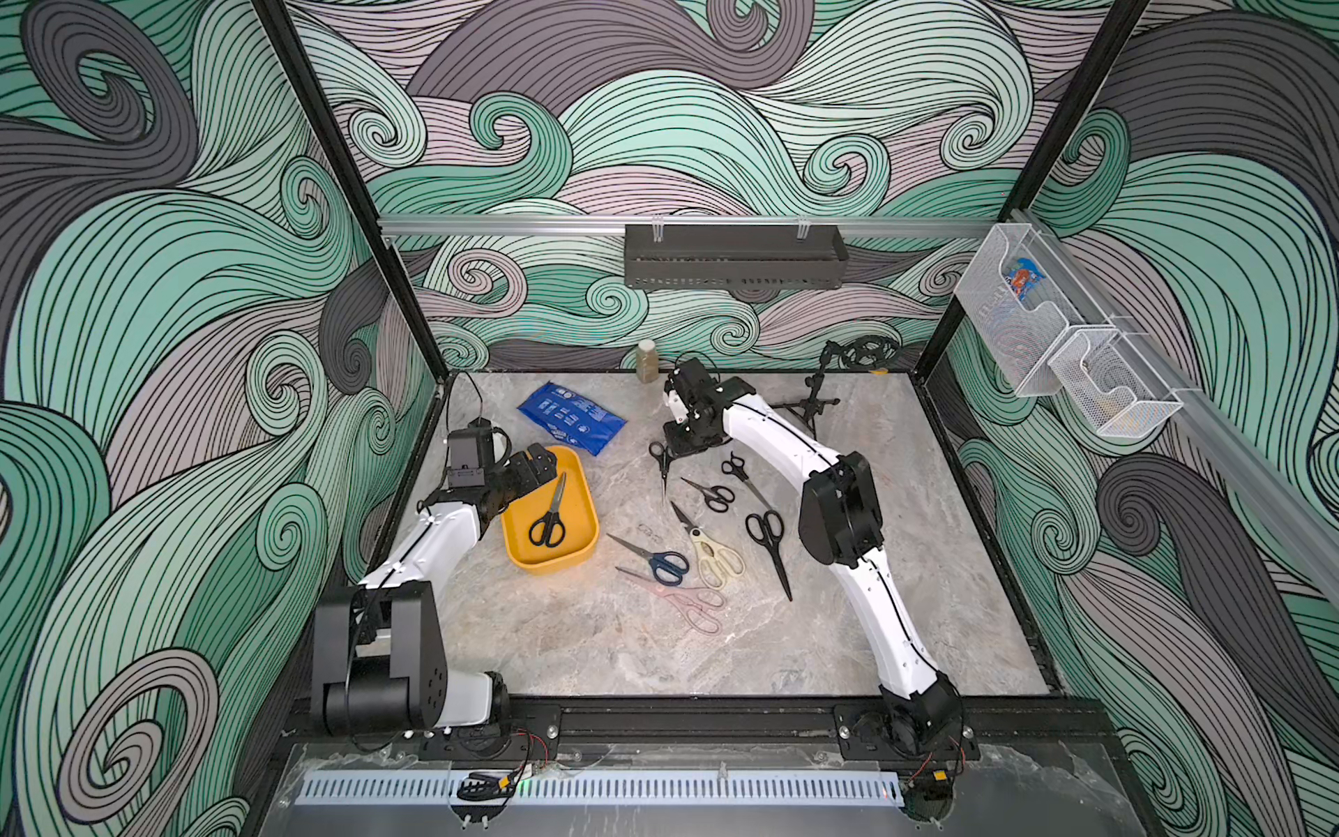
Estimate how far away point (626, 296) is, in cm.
112.9
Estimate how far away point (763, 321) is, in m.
1.178
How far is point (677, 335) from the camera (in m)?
1.201
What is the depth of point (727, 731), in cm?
76.1
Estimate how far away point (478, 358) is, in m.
1.254
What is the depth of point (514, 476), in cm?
80.5
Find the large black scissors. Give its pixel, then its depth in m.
(766, 529), 0.968 m
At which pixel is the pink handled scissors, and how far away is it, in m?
(699, 605), 0.871 m
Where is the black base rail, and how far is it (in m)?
(1021, 729), 0.759 m
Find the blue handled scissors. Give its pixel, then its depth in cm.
(668, 567), 91.1 cm
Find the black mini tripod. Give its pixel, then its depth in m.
(867, 353), 0.932 m
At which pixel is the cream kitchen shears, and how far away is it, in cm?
(715, 560), 92.0 cm
